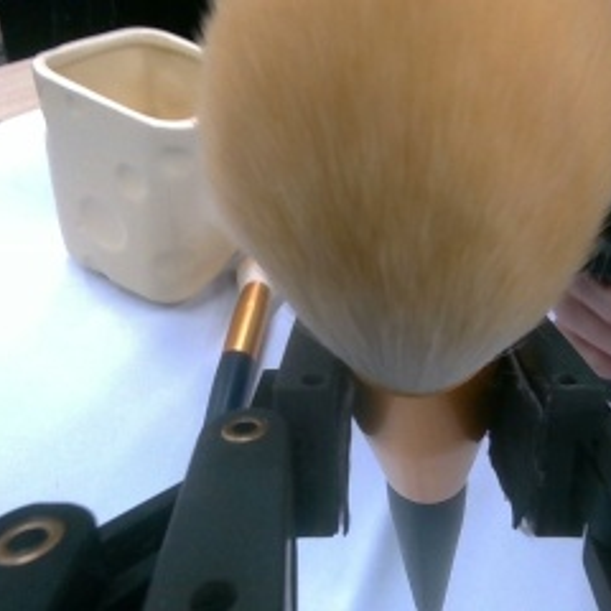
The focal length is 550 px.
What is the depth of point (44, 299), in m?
0.278
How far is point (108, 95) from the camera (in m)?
0.275
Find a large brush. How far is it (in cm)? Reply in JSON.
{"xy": [413, 120], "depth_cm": 4.9}
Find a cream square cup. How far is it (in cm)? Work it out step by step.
Position in the image: (115, 80)
Edges: (112, 34), (157, 302)
Apparent size = sqrt((157 - 112)**2 + (302 - 34)**2) = 272 px
True size ~ 13.2 cm
Distance from the camera = focal length * true size / apparent size = 550 * 13.2 / 272 = 26.7 cm
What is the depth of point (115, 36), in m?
0.266
